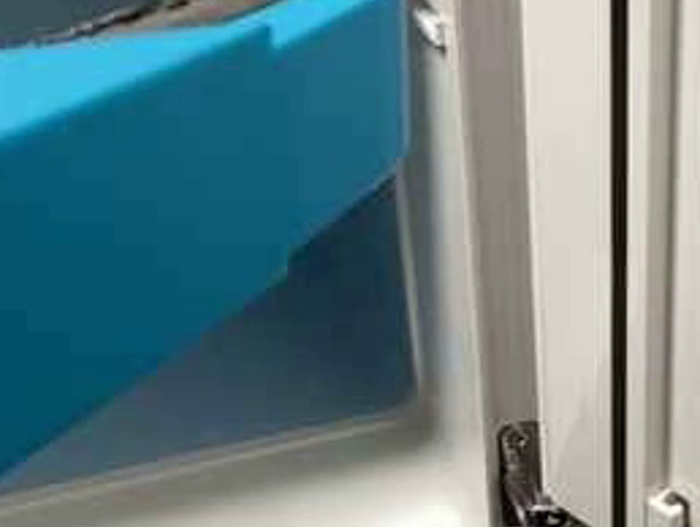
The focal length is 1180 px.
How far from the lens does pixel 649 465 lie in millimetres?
276

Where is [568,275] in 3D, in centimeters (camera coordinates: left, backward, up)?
(-5.1, -27.2, -0.3)

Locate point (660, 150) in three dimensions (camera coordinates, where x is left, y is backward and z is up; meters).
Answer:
(-0.063, -0.236, 0.023)

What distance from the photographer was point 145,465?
38.0 cm

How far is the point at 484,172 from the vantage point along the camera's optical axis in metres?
0.276

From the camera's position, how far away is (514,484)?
0.316 meters

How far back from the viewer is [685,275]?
24.6 cm

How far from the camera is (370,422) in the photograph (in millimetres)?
382

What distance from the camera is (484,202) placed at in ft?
0.920

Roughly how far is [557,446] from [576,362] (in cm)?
3.0

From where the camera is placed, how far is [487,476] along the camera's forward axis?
0.318m

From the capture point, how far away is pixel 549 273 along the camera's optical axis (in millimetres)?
277

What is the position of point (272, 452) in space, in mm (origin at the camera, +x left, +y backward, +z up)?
(24, -382, -59)
